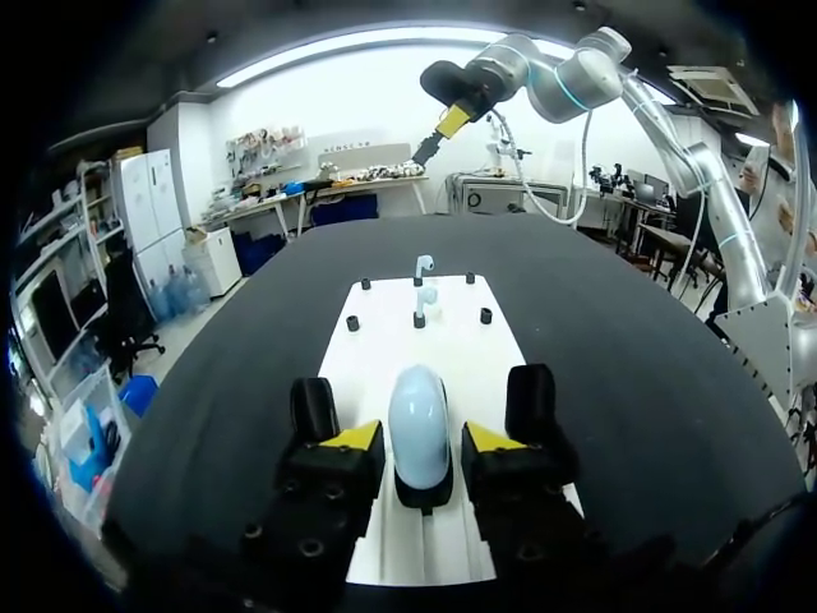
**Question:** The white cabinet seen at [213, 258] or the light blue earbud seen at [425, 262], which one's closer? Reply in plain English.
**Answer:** The light blue earbud is nearer the lens.

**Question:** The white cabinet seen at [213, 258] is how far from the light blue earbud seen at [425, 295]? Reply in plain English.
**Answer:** They're about 2.68 m apart.

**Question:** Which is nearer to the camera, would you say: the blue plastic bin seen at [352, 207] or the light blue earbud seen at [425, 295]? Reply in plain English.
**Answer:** The light blue earbud, I think.

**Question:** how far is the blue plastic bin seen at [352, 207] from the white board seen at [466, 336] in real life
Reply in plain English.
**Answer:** I'd say 2.75 m.

